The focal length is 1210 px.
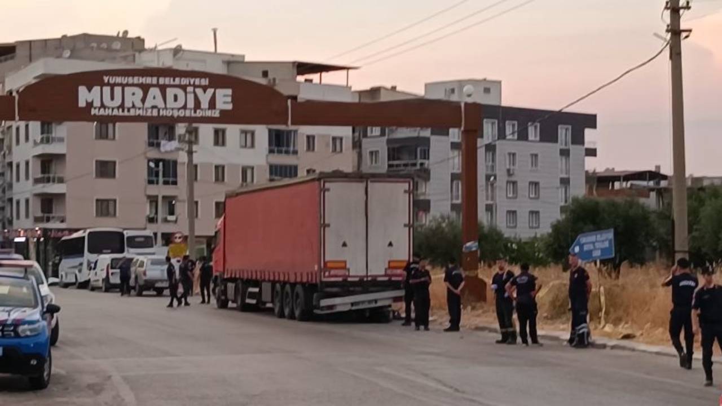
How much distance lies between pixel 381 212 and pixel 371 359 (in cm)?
1016

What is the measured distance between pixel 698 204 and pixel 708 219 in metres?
7.82

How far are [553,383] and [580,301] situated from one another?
632 centimetres

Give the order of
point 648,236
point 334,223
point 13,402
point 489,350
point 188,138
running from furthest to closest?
1. point 648,236
2. point 188,138
3. point 334,223
4. point 489,350
5. point 13,402

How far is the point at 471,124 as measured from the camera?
112 feet

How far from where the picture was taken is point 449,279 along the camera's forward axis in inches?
1094

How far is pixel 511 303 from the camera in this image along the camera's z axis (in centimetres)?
2431

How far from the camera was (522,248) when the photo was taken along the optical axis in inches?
2901

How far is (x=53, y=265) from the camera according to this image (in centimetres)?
7338

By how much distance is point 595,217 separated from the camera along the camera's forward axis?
72.1m

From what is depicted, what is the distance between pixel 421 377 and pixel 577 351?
20.1 ft

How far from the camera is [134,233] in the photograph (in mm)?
65875

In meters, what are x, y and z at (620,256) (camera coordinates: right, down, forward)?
(14.80, 3.04, 69.00)

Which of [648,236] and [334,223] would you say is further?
[648,236]

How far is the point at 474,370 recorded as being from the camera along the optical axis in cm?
1816

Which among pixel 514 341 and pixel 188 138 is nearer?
pixel 514 341

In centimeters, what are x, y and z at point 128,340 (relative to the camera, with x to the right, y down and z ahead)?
(-470, 278, 2448)

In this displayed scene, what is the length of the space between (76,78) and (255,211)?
22.3ft

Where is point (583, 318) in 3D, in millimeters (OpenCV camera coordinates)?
(4202, 2189, 22812)

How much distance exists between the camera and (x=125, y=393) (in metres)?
15.5

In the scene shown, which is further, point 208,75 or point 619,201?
point 619,201

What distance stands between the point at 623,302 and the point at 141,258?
30232 millimetres

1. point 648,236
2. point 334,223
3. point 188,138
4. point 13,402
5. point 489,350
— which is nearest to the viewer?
point 13,402
